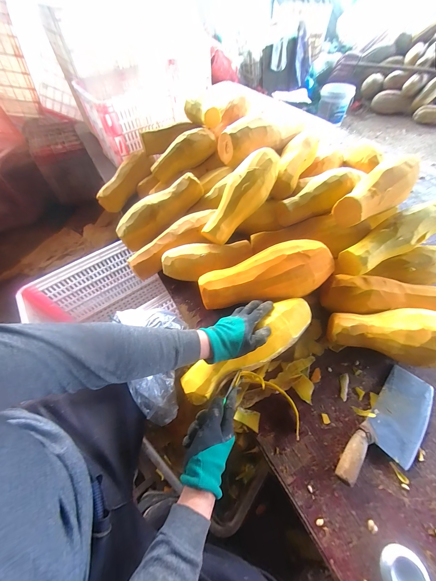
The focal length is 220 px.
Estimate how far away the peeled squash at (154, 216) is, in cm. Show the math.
Endpoints: (121, 239), (197, 178)
Physical size ≈ 32.1 cm
Size in pixels = √((197 − 121)² + (239 − 178)²) = 97 px
Distance = focal length × physical size ÷ size in pixels = 220 × 32.1 ÷ 97 = 72.8 cm
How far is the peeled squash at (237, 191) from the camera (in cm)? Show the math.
Endpoints: (269, 148), (219, 244)
Physical size ≈ 29.4 cm
Size in pixels = √((269 − 219)² + (244 − 148)²) = 108 px
Distance = focal length × physical size ÷ size in pixels = 220 × 29.4 ÷ 108 = 59.9 cm
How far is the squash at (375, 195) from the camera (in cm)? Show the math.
Endpoints: (340, 225), (418, 157)
Physical size ≈ 26.2 cm
Size in pixels = √((418 − 340)² + (225 − 157)²) = 103 px
Distance = focal length × physical size ÷ size in pixels = 220 × 26.2 ÷ 103 = 56.0 cm
